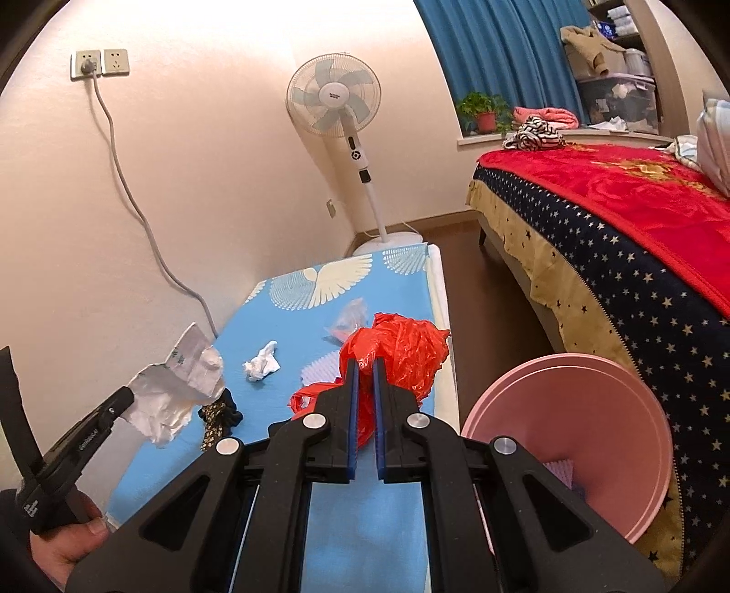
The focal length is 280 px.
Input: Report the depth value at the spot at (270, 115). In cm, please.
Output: About 90.8 centimetres from the camera.
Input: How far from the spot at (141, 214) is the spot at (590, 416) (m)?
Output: Just about 0.795 metres.
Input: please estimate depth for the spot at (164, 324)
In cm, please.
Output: I'd estimate 43.4 centimetres.
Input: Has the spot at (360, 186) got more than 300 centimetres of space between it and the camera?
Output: no
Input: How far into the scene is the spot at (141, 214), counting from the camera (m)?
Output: Roughly 0.386 metres.
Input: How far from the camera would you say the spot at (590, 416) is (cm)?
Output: Maybe 25.5 centimetres.
